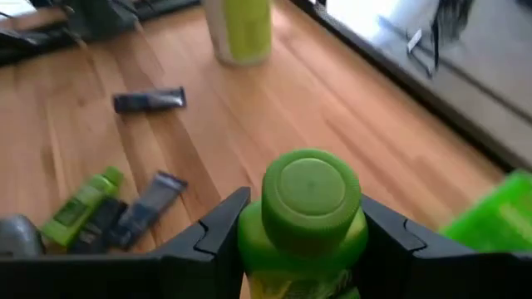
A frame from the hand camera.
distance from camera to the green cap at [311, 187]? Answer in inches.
Approximately 2.5 in.

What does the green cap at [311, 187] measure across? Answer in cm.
Approximately 2.2 cm.

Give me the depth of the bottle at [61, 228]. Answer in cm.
Approximately 28.6 cm.

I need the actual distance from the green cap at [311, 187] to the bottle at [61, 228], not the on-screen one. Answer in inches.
Approximately 13.2 in.

